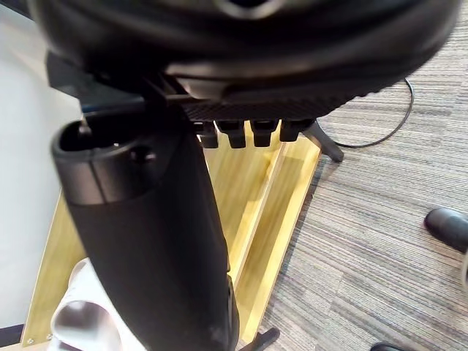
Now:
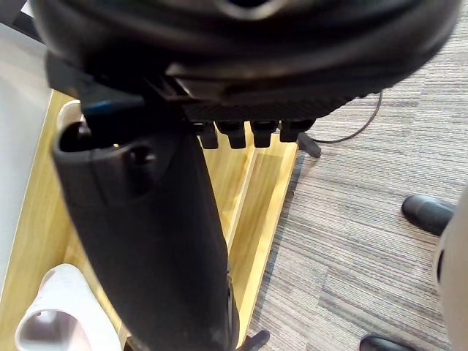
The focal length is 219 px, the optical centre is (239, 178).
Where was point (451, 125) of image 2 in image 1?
out of view
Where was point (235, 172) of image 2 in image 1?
[257, 177]
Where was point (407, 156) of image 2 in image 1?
[435, 167]
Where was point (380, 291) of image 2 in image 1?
[395, 301]
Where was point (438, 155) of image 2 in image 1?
[467, 168]
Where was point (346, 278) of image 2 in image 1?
[361, 285]
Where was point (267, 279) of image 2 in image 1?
[280, 279]
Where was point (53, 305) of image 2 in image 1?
[85, 297]
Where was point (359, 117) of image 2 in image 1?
[387, 123]
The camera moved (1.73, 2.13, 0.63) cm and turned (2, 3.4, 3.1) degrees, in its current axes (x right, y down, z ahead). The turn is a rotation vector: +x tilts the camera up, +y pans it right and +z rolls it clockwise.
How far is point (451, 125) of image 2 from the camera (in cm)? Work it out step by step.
In image 1: out of view, so can't triangulate
Depth by eye ≈ 46.0 cm
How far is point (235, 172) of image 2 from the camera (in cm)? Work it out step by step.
In image 1: (257, 177)
Lens distortion: small
With the camera's turn undone = (257, 177) rotated by (-2, -3.4, -3.1) degrees = (244, 184)
Disparity in y = 184 - 172 = 12 px
Pixels from centre = 184 - 178 = 6 px
Depth = (focal length · move down - pixels from centre · move ahead) / disparity = (219 · 2.13 - 6 · 0.63) / 12 = (466.47 - 3.78) / 12 = 462.69 / 12 = 38.6 cm
